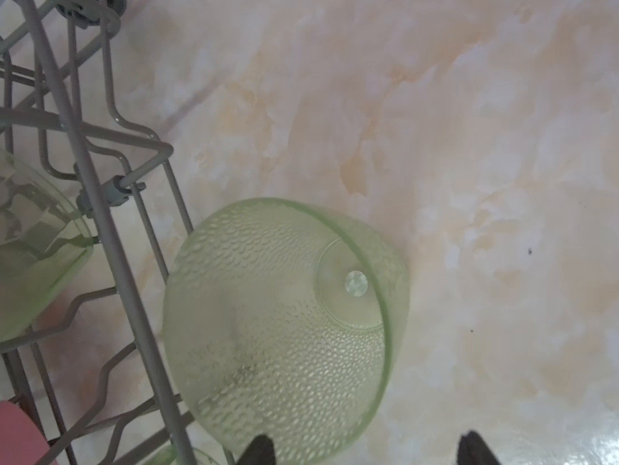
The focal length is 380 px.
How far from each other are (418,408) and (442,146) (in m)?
0.13

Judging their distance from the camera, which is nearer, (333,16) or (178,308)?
(178,308)

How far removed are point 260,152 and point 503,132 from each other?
0.13 metres

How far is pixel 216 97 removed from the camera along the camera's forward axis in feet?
0.78

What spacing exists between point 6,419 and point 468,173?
0.889 ft

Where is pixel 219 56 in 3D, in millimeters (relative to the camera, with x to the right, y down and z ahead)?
(-51, -98, 237)

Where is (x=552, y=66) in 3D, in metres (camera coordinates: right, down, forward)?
(0.112, -0.071, 0.162)

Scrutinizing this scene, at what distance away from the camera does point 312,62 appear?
0.696 feet

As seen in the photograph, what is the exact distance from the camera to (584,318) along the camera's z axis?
15.9cm

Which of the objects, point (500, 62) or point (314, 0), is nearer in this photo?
point (500, 62)

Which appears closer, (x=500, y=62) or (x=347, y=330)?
(x=500, y=62)

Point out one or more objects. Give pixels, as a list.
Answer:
- dimpled yellow-green tumbler [286, 322]

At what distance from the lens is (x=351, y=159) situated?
0.20m

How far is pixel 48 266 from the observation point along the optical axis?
0.18 meters

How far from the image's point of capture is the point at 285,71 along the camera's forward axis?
219 millimetres

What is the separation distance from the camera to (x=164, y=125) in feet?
0.84

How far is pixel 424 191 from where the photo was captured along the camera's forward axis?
0.618 ft

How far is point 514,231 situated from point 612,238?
0.136ft
